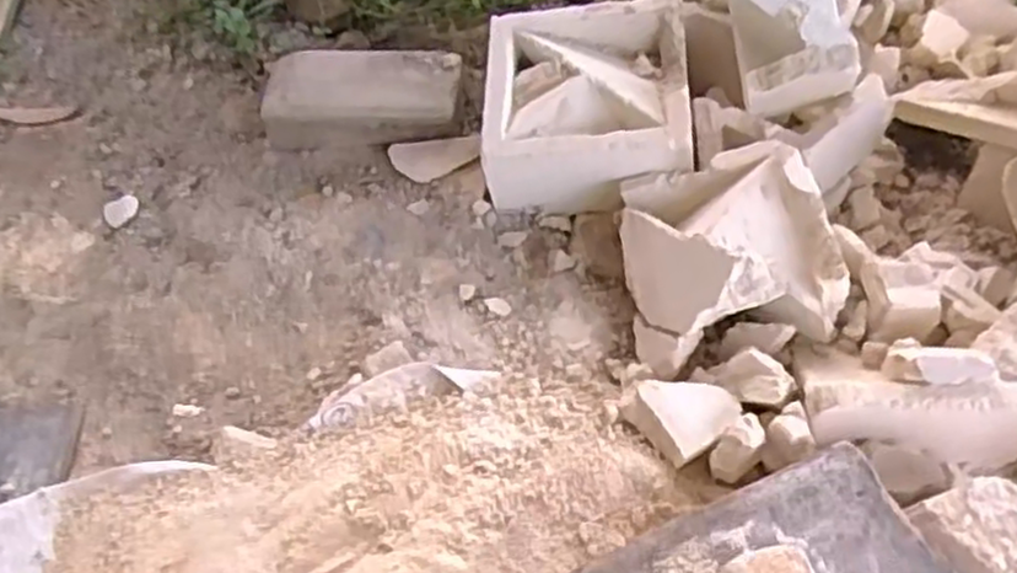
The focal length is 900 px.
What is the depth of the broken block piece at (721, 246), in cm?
80.4
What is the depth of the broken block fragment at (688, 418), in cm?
72.8
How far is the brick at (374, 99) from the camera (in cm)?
99.4
